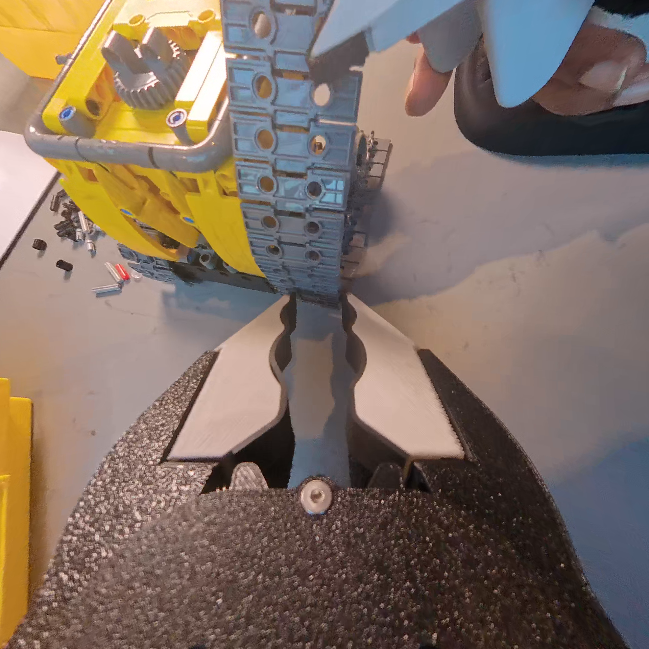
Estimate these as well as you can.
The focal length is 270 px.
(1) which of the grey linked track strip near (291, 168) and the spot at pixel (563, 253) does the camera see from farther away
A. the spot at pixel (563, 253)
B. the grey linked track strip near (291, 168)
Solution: A
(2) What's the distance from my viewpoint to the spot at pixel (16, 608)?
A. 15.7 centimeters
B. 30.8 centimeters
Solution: A
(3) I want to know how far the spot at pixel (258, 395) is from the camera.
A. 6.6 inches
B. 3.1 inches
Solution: B
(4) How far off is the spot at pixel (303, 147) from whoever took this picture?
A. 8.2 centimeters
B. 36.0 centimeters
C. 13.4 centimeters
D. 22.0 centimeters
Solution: A
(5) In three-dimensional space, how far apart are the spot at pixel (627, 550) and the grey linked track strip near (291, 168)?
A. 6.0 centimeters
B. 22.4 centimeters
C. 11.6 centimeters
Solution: B
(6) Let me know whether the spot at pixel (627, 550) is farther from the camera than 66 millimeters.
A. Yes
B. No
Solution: A
